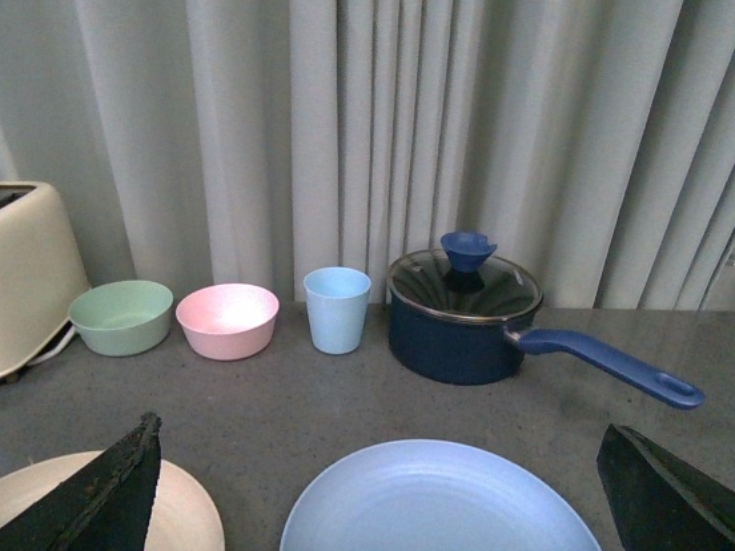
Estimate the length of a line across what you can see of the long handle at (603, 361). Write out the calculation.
Actual span ≈ 17.0 cm
Edge pixels: (518, 330), (703, 397)
Apparent span = √((703 − 518)² + (397 − 330)²) = 197 px
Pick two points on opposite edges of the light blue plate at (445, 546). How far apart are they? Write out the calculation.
Actual span ≈ 22.4 cm
Edge pixels: (281, 536), (593, 536)
Apparent span = 593 − 281 = 312 px
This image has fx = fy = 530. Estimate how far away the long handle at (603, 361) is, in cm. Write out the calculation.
Depth = focal length × actual span ÷ apparent span = 530 × 17.0 ÷ 197 = 45.7 cm
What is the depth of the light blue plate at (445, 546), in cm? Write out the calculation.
Depth = focal length × actual span ÷ apparent span = 530 × 22.4 ÷ 312 = 38.1 cm
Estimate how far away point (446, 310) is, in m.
0.54
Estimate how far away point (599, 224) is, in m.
0.67
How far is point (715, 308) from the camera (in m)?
0.74
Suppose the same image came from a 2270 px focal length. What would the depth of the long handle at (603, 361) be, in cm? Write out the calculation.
Depth = focal length × actual span ÷ apparent span = 2270 × 17.0 ÷ 197 = 195.9 cm
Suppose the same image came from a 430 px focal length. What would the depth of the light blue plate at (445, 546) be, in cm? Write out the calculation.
Depth = focal length × actual span ÷ apparent span = 430 × 22.4 ÷ 312 = 30.9 cm
